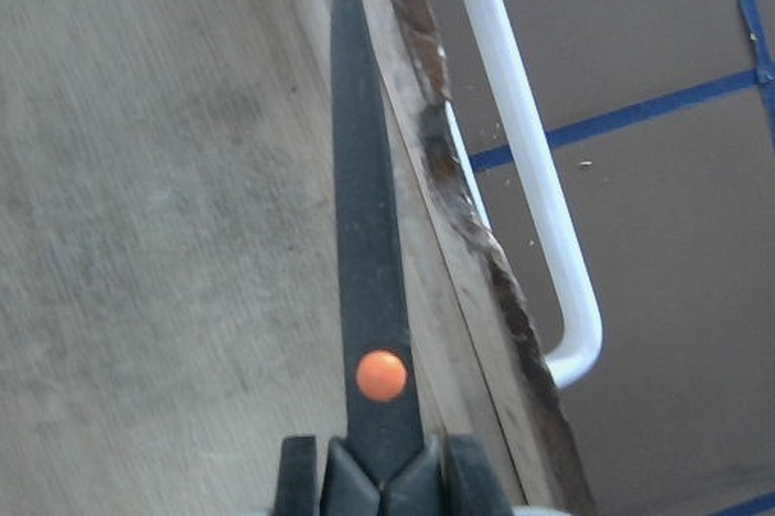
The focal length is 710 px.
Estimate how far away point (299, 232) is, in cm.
25.4
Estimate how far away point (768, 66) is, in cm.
38.9
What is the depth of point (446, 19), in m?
0.37
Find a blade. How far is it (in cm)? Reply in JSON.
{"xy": [382, 443], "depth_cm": 14.4}
